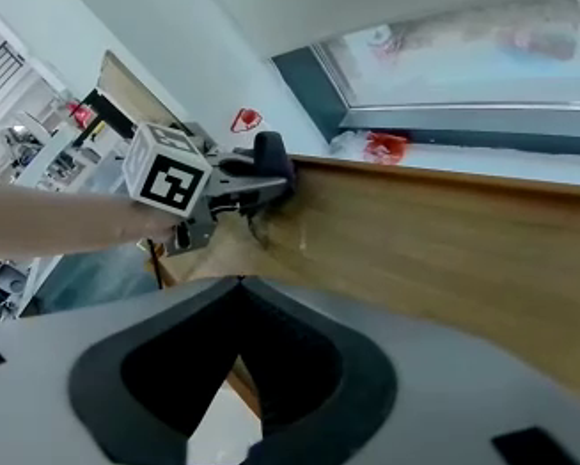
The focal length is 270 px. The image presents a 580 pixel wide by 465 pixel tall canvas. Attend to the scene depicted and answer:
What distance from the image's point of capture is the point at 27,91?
367.4cm

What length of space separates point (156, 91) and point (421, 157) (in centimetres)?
63.2

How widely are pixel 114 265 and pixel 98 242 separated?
273 millimetres

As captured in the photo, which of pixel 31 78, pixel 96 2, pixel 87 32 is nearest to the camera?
pixel 96 2

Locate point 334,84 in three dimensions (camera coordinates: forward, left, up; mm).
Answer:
(698, -142, 419)

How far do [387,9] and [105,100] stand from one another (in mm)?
680

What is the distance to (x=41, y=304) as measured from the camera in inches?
16.41

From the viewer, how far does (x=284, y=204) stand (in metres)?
0.407

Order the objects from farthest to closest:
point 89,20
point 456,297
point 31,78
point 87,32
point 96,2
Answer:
point 31,78 → point 87,32 → point 89,20 → point 96,2 → point 456,297

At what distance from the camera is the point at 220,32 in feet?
1.491

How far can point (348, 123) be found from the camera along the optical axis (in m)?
0.747

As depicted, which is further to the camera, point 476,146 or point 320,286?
point 476,146

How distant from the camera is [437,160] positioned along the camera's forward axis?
1.911 ft

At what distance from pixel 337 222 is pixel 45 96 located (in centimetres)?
712.4

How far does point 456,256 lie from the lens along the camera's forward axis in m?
0.249

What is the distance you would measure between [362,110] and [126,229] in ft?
2.344

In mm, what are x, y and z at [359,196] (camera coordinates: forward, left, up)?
(342, -89, 44)

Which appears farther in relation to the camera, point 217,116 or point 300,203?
point 217,116

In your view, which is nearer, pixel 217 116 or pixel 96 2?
pixel 96 2

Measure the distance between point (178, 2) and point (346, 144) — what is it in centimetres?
55.9

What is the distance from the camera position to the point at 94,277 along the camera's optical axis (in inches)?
18.47

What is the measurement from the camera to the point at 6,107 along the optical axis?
3.513m

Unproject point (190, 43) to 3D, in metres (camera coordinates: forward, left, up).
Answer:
(0.425, 0.198, 0.376)
